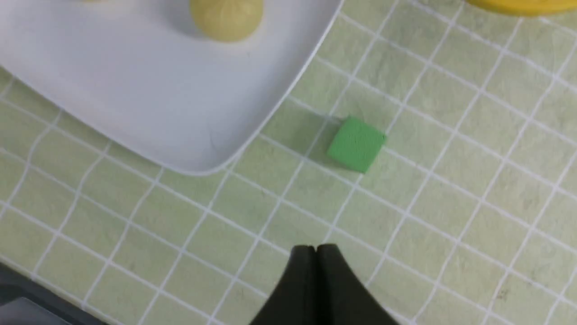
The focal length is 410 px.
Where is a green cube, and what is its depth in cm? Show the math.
Position in the image: (357, 142)
Opposite edges: (344, 165), (368, 125)
Size in pixels = √((368 − 344)² + (165 − 125)²) = 47 px
Real size ≈ 3.5 cm
Distance from the camera = focal length × real size / size in pixels = 410 × 3.5 / 47 = 30.5 cm
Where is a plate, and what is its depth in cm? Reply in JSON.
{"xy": [179, 93], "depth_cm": 33.6}
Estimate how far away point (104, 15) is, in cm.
33.7
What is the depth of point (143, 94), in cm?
33.6
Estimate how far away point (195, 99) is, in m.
0.336
